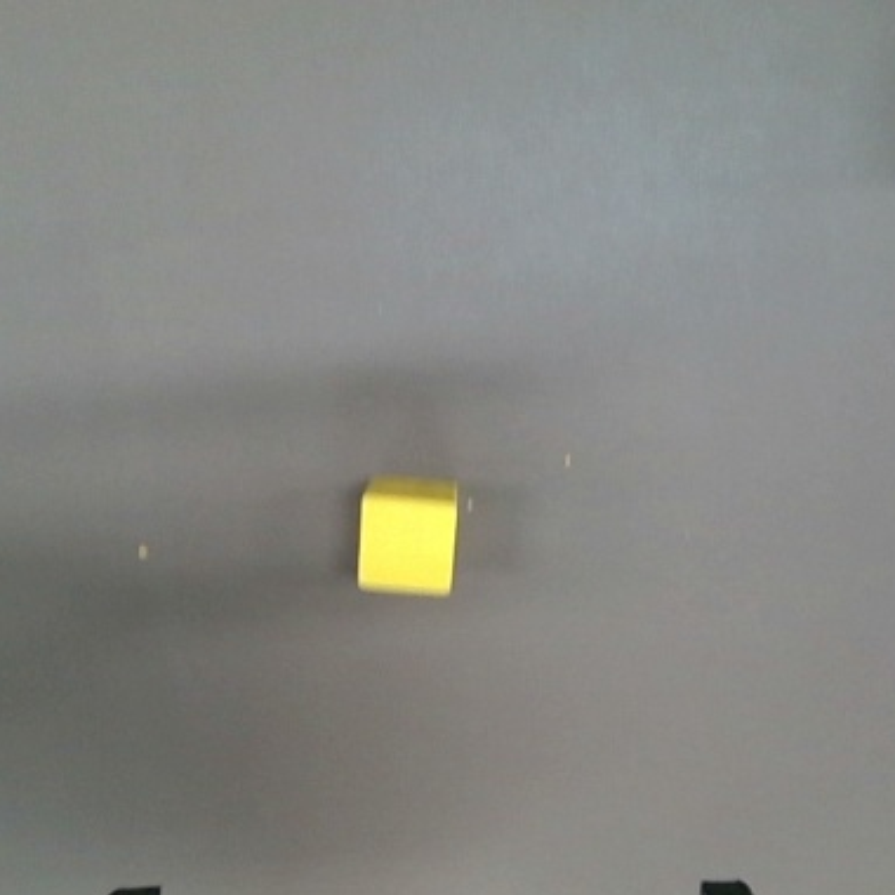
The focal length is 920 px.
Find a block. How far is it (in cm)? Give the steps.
Pixel: (406, 554)
Edges: (362, 533), (456, 538)
Apparent size = √((456 - 362)² + (538 - 533)²) = 94 px
Physical size ≈ 4.9 cm
Depth = focal length × physical size / apparent size = 920 × 4.9 / 94 = 48.0 cm
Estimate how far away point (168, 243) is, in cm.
47.0
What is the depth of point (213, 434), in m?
0.501
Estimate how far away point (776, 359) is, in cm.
49.5
